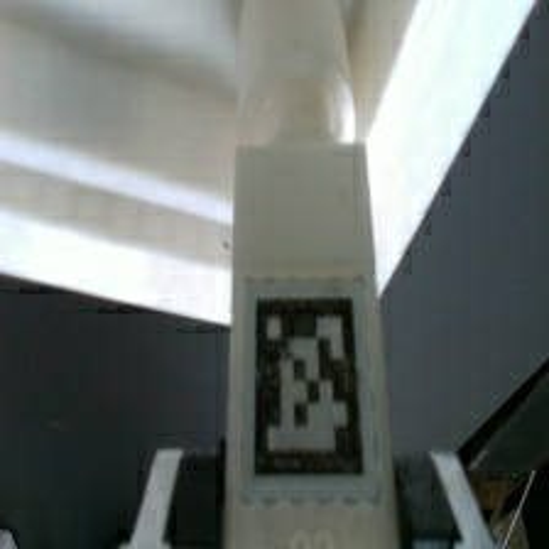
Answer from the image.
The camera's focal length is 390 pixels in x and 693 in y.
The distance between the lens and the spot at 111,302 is 19 centimeters.
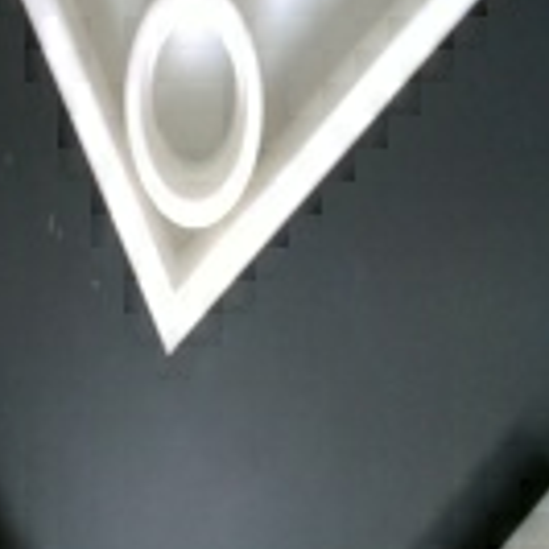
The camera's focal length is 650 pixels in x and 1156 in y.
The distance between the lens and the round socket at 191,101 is 18 centimeters.
